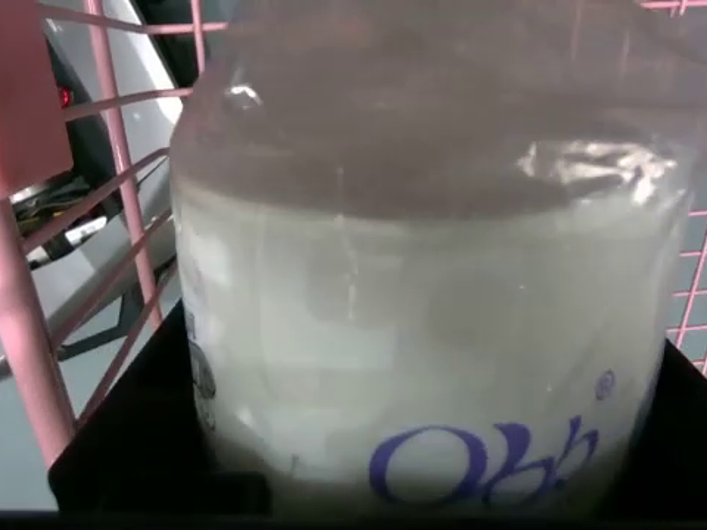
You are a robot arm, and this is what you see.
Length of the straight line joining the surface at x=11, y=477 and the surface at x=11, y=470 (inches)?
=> 0.6
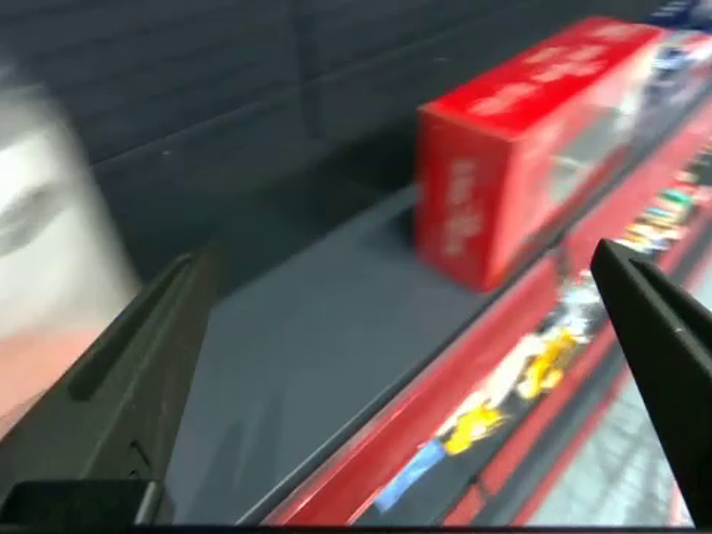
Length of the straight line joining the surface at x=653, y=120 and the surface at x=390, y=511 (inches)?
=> 22.3
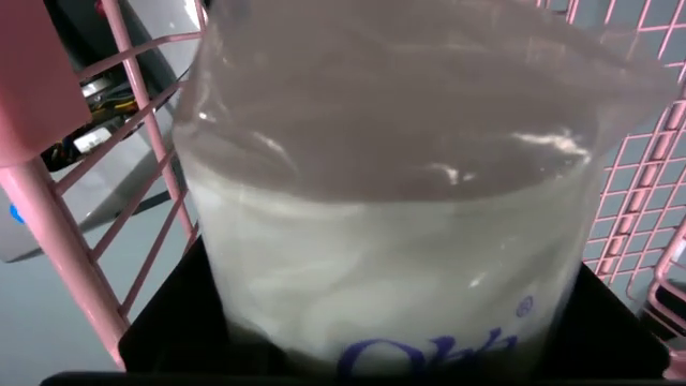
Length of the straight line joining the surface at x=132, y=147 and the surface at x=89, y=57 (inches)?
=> 5.5
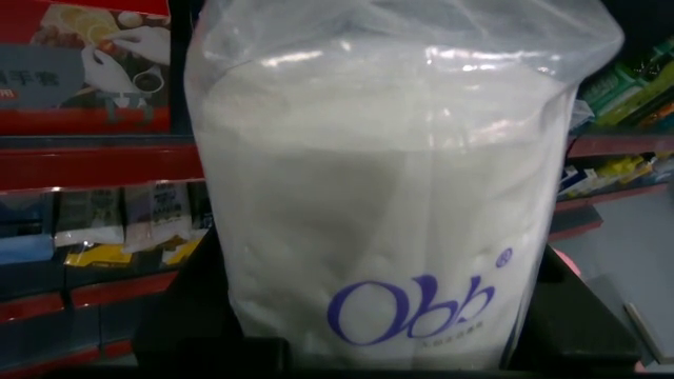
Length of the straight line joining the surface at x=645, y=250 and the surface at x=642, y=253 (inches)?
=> 1.9
